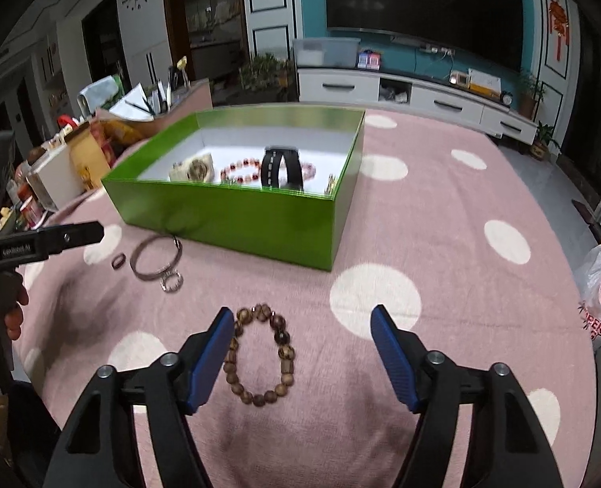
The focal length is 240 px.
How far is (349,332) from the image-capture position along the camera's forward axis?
162 millimetres

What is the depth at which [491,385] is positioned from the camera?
0.05m

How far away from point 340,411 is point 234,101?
1.98 meters

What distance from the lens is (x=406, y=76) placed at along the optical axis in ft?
4.34

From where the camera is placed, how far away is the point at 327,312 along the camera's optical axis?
174 mm

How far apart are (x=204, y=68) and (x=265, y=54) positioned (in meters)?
1.53

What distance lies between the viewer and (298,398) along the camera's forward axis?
133 millimetres

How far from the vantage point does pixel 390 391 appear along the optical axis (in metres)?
0.13

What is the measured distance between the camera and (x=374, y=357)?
148 millimetres

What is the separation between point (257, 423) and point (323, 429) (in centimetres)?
4.1

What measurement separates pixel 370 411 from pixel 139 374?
0.430 ft

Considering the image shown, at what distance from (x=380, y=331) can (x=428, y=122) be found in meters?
0.53

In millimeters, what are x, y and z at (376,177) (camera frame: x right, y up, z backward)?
(96, 85, -292)

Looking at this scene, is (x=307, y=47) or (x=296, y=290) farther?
(x=307, y=47)

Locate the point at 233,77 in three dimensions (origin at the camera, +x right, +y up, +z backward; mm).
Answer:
(-1041, 2568, -3045)

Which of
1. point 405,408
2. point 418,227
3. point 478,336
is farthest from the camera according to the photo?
point 418,227

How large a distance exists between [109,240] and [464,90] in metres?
2.10

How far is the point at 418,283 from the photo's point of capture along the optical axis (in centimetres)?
18.4

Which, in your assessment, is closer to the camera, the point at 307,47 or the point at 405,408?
the point at 405,408

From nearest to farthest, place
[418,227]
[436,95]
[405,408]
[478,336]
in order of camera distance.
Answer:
1. [405,408]
2. [478,336]
3. [418,227]
4. [436,95]

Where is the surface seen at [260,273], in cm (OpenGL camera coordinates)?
(-3.4, -2.5, -20.2)

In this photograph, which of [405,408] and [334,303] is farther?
[334,303]

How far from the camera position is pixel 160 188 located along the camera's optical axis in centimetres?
18.6
